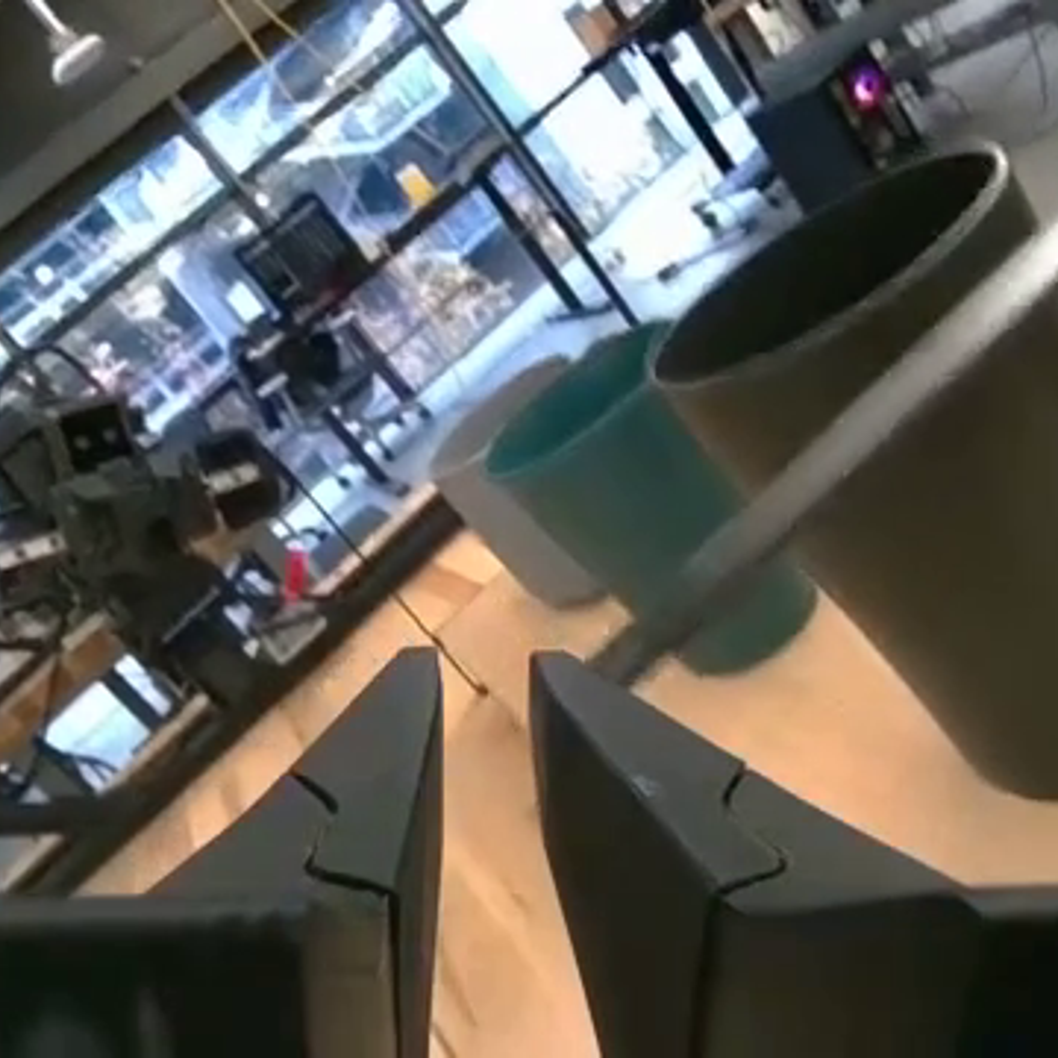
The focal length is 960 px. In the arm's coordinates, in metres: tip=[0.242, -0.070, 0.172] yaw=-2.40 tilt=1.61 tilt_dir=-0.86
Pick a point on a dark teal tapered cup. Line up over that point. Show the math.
Dark teal tapered cup: at (601, 465)
Going straight down, the gripper lands: below the image
Error right in the image ≈ 0.023 m
Error up in the image ≈ 0.178 m
Image right, in the arm's axes = (cos(yaw), sin(yaw)) = (cos(-2.40), sin(-2.40)) = (-0.737, -0.675)
Image up, in the arm's axes = (-sin(yaw), cos(yaw)) = (0.675, -0.737)
Move = error right × image right + error up × image up = 0.023 × (-0.737, -0.675) + 0.178 × (0.675, -0.737) = (0.103, -0.147) m
Target = tip + move = (0.242, -0.070) + (0.103, -0.147) = (0.345, -0.217) m
Distance to move = √(0.103² + (-0.147)²) = 0.179 m
Already lined up (within 0.02 m)? 0.179 ≥ 0.02, so no
